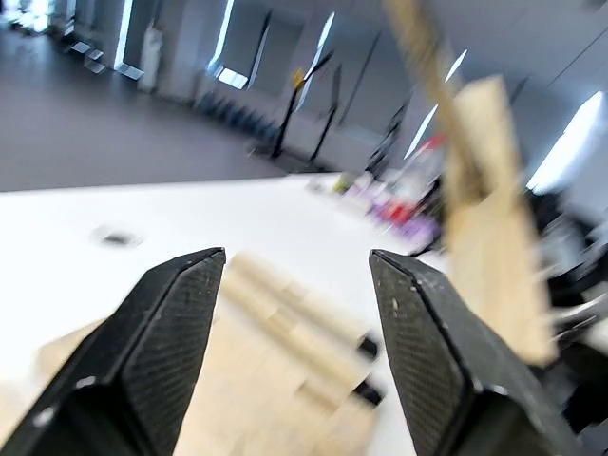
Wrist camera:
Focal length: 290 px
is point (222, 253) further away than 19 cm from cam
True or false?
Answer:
False
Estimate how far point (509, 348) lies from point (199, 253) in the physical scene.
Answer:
About 8.0 cm
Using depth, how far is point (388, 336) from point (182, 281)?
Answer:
About 5.8 cm
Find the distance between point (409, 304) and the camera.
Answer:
About 6.8 cm
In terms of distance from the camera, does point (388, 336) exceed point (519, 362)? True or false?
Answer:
True
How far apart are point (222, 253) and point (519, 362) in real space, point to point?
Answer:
About 8.4 cm
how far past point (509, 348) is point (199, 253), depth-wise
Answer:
About 3.3 cm
